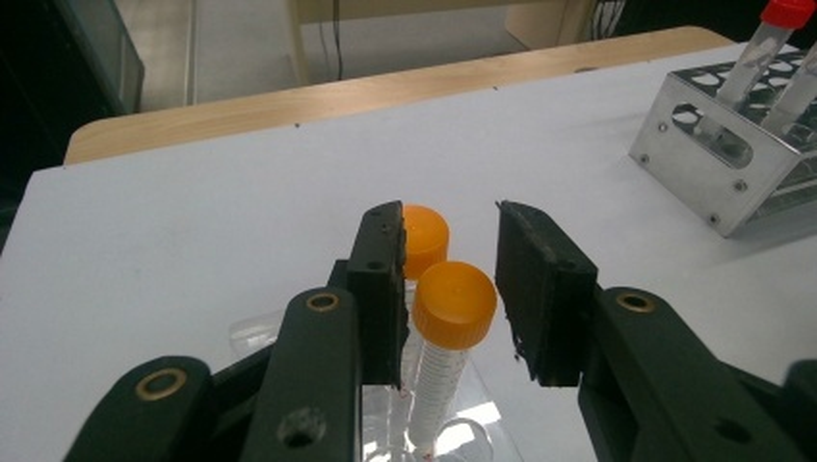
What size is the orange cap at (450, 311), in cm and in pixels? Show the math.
Physical size ≈ 1.9 cm
Edges: (440, 344), (467, 264)
Size in pixels = √((467 − 440)² + (344 − 264)²) = 84 px
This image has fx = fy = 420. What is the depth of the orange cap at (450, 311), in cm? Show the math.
Distance = focal length × physical size / size in pixels = 420 × 1.9 / 84 = 9.5 cm
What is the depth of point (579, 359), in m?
0.079
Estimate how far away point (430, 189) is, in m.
0.315
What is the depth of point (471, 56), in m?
2.008
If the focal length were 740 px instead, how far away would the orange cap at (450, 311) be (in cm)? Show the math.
Distance = focal length × physical size / size in pixels = 740 × 1.9 / 84 = 16.7 cm
